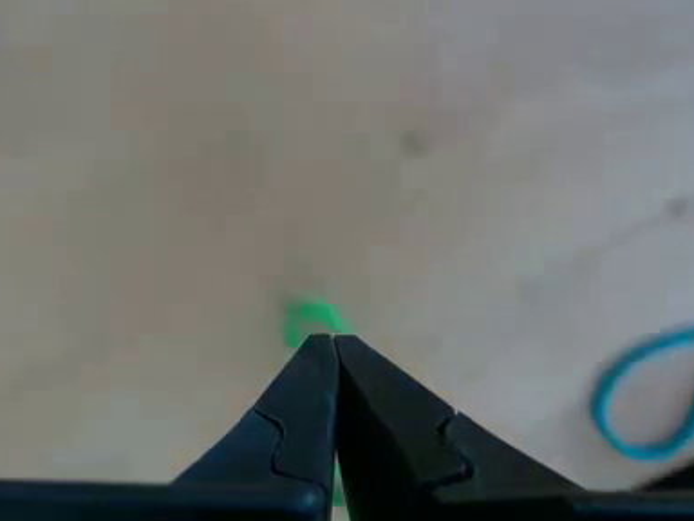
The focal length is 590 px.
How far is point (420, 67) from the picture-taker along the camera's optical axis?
0.455 feet

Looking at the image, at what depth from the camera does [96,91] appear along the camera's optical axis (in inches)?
4.81

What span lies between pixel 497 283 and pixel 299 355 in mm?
85

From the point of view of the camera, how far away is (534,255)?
0.165m

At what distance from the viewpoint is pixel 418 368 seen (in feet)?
0.555

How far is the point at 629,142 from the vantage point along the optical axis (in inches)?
6.26

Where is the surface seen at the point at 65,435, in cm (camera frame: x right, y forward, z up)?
(-7.7, 15.0, -4.8)

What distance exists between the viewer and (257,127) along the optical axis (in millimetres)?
134

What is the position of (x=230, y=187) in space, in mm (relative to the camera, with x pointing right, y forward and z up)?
(-28, 137, 17)

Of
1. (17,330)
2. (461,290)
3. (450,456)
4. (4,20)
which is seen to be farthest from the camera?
(461,290)

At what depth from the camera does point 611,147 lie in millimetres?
158

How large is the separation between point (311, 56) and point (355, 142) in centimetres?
2.2

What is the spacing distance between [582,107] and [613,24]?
1.9cm

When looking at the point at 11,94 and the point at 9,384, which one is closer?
the point at 11,94

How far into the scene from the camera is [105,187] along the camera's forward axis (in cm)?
13.0

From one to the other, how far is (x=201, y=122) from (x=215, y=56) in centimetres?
1.5

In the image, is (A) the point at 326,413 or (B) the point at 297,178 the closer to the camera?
(A) the point at 326,413
